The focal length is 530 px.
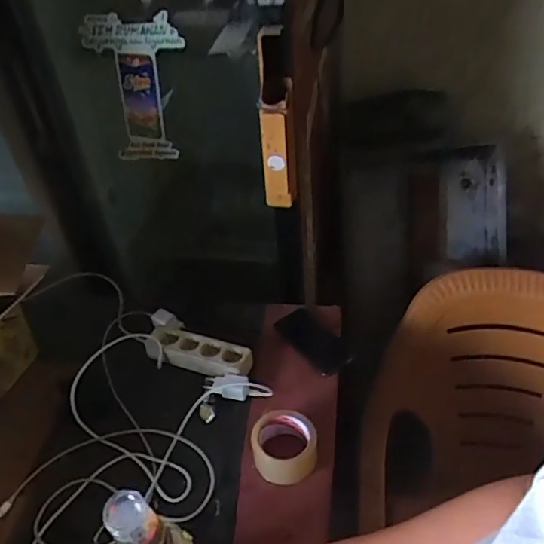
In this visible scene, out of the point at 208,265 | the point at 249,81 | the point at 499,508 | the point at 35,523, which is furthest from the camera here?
the point at 208,265

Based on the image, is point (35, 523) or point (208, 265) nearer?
point (35, 523)

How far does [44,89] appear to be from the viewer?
925mm

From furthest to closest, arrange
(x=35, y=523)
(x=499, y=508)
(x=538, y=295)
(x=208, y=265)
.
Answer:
1. (x=208, y=265)
2. (x=538, y=295)
3. (x=35, y=523)
4. (x=499, y=508)

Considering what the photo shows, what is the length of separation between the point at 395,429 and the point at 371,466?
9.2 centimetres

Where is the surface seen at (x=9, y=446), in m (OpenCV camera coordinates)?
(-0.427, 0.284, 0.856)

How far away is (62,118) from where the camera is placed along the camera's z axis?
977 millimetres

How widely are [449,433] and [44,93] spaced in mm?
1044

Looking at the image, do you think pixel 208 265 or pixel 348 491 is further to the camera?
pixel 208 265

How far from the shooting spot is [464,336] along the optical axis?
110.1 centimetres

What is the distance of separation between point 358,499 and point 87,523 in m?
0.594

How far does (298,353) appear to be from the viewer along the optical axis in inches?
37.32

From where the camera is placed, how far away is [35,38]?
0.855m

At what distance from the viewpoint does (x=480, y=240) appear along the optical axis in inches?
57.81

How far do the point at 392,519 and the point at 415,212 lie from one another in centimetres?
82.4

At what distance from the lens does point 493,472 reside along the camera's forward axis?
43.85 inches

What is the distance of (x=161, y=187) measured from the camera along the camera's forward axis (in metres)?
1.219

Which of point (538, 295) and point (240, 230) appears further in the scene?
point (240, 230)

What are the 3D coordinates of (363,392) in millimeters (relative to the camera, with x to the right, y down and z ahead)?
(194, 255, 1116)

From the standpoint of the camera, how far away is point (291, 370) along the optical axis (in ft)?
3.043

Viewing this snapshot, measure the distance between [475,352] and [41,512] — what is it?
0.858m

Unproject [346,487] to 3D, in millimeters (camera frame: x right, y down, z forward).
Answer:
(160, 459, 1123)

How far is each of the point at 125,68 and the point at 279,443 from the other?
640mm
